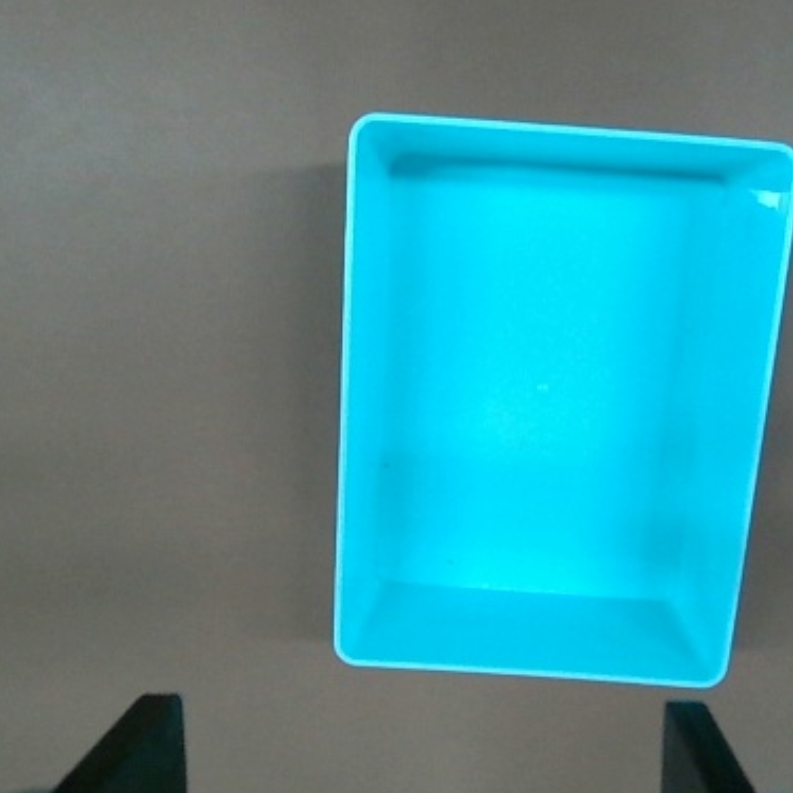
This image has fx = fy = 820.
Query: How much reach is still needed along the approach axis to get level with the turquoise bin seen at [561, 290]? Reply in plain English.
Result: About 38.4 cm along the axis.
Query: Quick one: lateral offset from the jaws to the turquoise bin? Reply in plain English.
Result: Looks like 6.4 cm right.
Query: How far is the turquoise bin displaced vertically from the end effector's aim, in the end effector frame? Reply in plain English.
Result: Just 10.0 cm up.
